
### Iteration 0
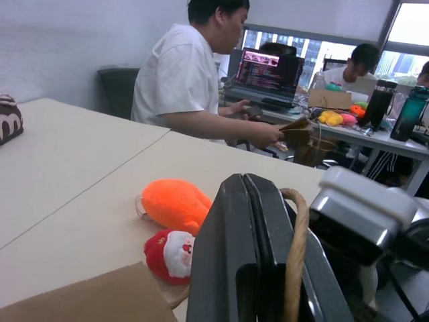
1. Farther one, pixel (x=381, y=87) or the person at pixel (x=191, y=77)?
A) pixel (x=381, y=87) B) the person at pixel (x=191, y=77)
A
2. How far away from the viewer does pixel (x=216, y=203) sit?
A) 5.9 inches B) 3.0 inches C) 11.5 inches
B
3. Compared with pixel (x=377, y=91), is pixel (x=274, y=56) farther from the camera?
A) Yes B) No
A
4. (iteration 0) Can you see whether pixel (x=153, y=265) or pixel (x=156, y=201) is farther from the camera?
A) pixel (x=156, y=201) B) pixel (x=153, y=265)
A
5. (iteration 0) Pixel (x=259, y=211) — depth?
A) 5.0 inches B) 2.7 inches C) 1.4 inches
B

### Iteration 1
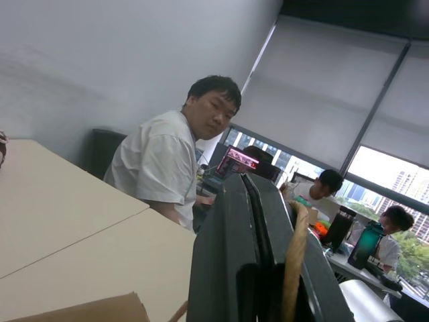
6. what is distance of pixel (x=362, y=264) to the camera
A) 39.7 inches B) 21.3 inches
A

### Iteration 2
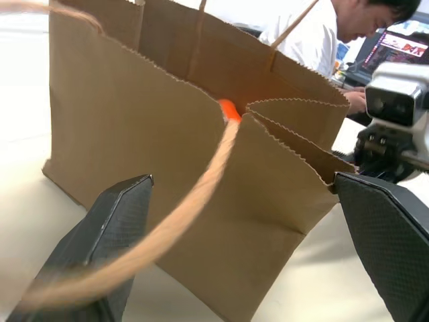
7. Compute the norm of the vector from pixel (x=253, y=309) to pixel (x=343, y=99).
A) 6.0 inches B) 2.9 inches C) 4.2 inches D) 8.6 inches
A
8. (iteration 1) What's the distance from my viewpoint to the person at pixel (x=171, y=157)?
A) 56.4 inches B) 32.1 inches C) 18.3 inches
B
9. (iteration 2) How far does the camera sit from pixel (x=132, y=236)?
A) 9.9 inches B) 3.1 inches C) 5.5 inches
B
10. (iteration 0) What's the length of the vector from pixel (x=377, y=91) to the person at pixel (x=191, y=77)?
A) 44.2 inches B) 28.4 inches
B
